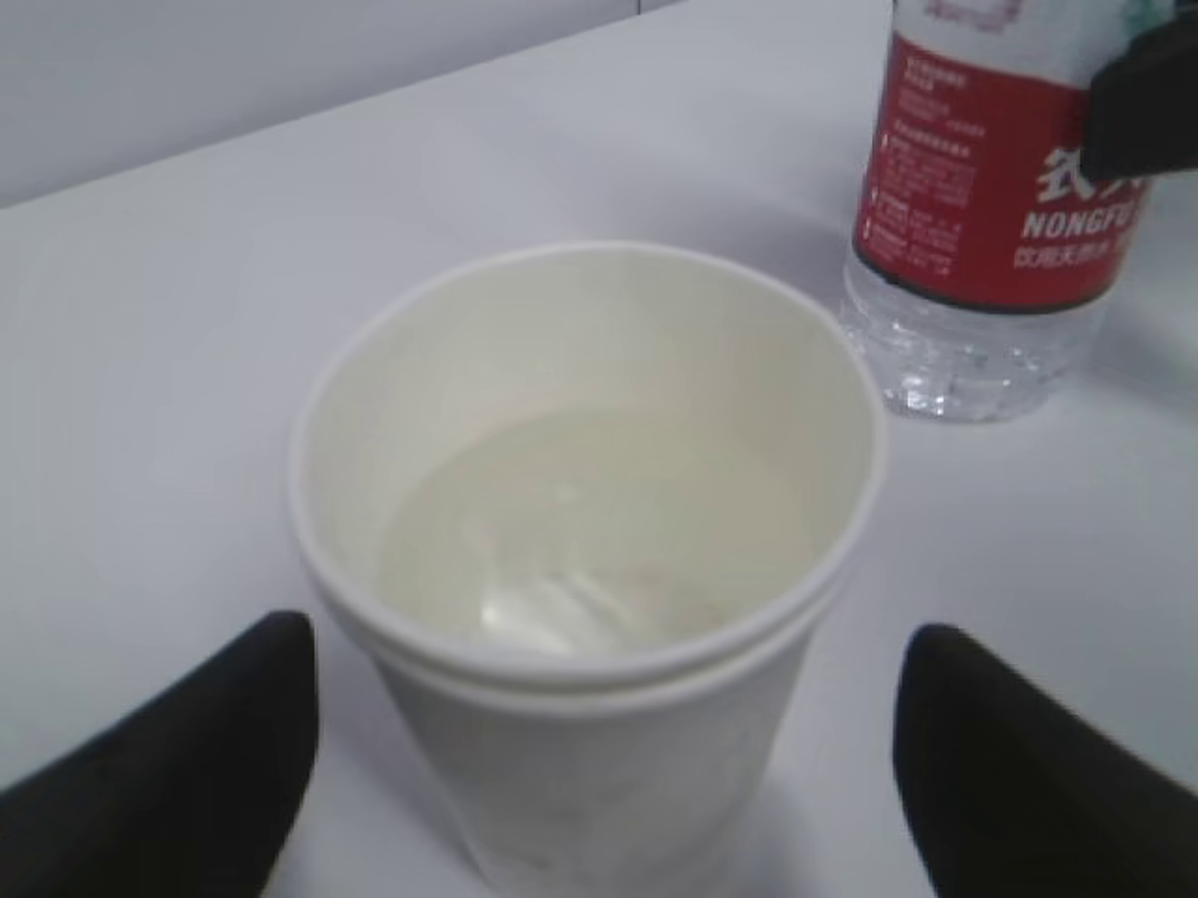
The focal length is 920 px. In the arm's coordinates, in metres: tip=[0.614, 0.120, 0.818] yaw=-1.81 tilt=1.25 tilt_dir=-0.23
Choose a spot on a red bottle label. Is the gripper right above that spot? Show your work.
Red bottle label: at (983, 216)
Going straight down, the gripper lands at: (614, 833)
Gap right in the picture ≈ 0.078 m
Gap up in the picture ≈ 0.109 m
Picture right, in the arm's axes = (cos(yaw), sin(yaw)) = (cos(-1.81), sin(-1.81)) = (-0.237, -0.972)
Picture up, in the arm's axes = (-sin(yaw), cos(yaw)) = (0.972, -0.237)
Move = gap right × picture right + gap up × picture up = 0.078 × (-0.237, -0.972) + 0.109 × (0.972, -0.237) = (0.087, -0.102) m
New position = tip + move = (0.614, 0.120) + (0.087, -0.102) = (0.701, 0.018) m
Distance to move = √(0.087² + (-0.102)²) = 0.134 m
Lined up (within 0.02 m)? 0.134 ≥ 0.02, so no
